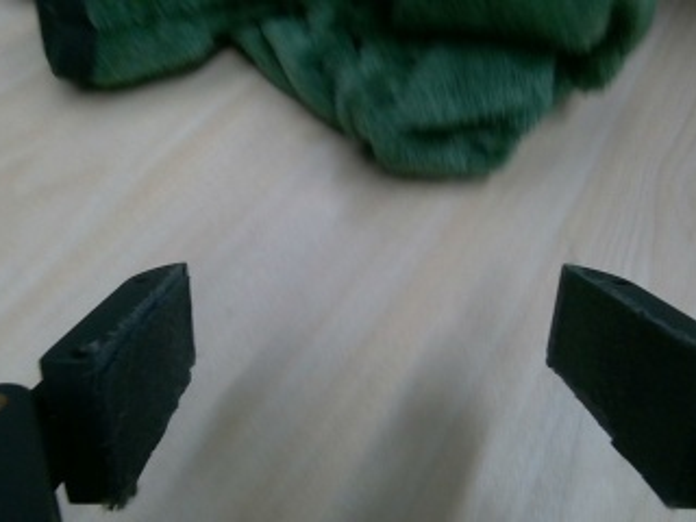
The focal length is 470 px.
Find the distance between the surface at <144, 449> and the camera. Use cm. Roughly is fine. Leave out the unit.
7

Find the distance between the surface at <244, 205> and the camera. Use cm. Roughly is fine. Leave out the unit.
15

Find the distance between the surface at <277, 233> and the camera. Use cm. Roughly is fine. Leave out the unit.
14

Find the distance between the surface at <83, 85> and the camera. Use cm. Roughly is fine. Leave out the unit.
17

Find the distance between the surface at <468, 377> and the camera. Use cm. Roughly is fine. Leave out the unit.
13

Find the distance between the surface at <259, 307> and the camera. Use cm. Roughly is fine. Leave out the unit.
13

